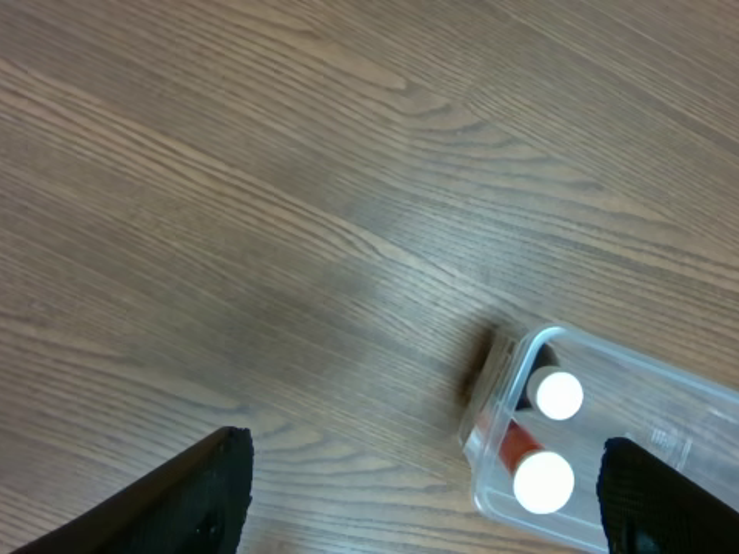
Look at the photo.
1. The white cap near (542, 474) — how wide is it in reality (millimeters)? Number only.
34
